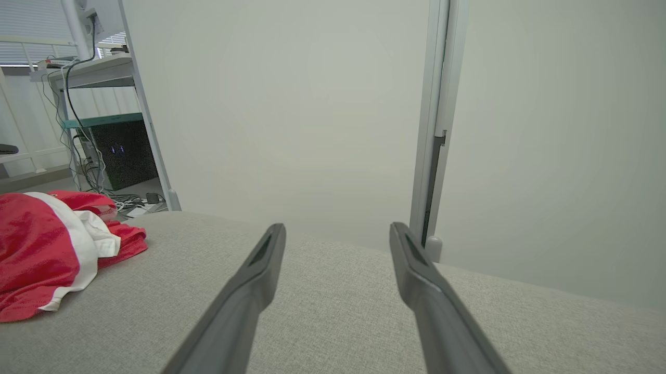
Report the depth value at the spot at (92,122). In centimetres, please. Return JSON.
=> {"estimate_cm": 149}
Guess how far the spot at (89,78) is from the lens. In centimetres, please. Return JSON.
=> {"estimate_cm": 129}
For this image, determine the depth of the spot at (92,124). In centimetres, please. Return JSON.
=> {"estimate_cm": 149}
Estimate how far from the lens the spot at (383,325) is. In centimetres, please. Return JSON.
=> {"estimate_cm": 24}
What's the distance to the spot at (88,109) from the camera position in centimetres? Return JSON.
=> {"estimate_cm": 220}
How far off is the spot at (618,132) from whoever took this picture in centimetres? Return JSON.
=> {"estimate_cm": 43}
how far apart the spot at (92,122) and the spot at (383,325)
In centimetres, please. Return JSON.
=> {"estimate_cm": 204}
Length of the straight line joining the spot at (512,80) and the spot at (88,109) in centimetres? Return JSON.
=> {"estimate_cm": 312}
